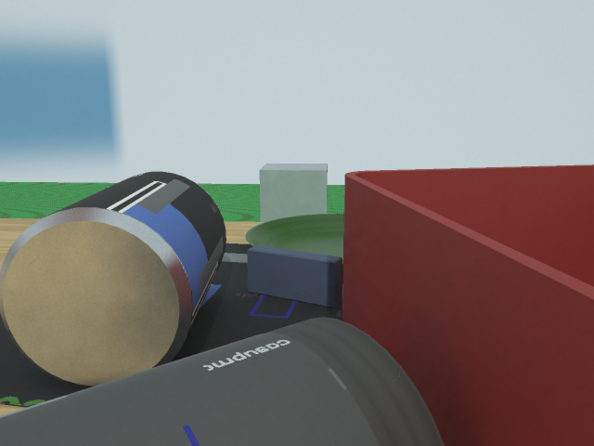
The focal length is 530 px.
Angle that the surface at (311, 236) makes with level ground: 2 degrees
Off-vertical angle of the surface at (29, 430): 86 degrees
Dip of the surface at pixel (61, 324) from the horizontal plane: 90 degrees
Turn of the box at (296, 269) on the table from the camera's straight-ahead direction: 63 degrees
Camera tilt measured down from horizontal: 13 degrees
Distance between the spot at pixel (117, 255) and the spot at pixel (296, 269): 0.12 m
